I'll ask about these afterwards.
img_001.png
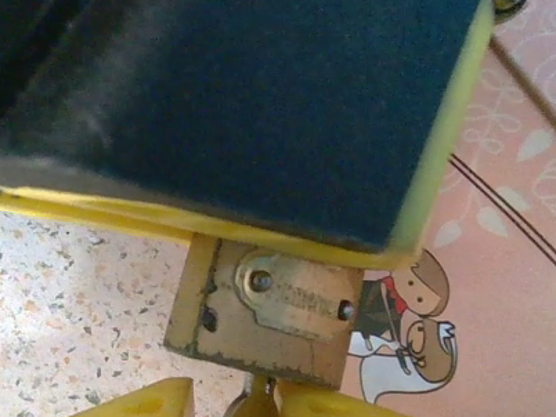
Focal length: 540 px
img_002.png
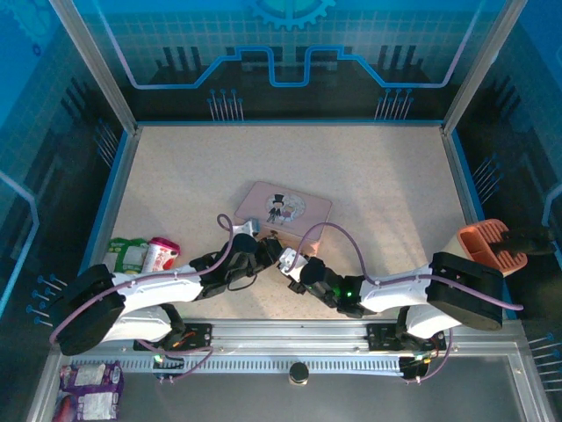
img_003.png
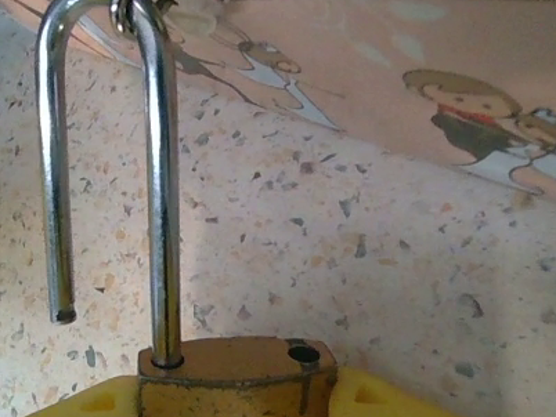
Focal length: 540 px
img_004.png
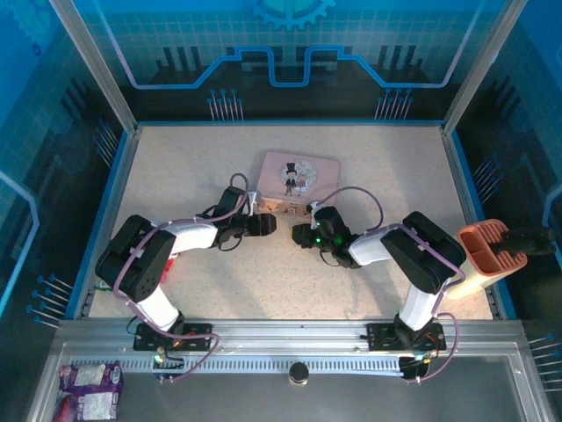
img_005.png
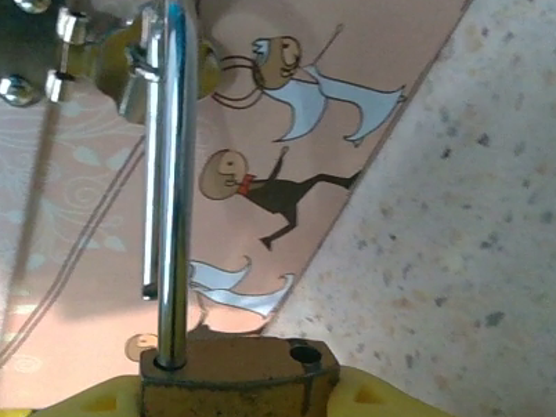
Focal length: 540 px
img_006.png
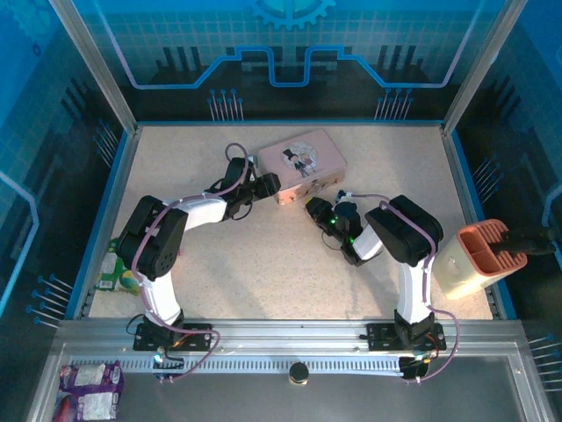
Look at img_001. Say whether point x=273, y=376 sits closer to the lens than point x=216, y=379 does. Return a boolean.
True

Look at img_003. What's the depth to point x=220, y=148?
12.6 cm

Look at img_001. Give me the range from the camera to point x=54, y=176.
3.3 cm

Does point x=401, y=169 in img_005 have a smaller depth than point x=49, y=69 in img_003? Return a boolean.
False

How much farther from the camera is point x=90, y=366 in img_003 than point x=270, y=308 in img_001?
5.1 cm

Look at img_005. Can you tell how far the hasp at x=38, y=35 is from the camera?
7.4 cm

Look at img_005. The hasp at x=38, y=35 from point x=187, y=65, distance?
2.3 cm

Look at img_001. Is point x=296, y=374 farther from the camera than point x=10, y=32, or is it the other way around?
Point x=296, y=374

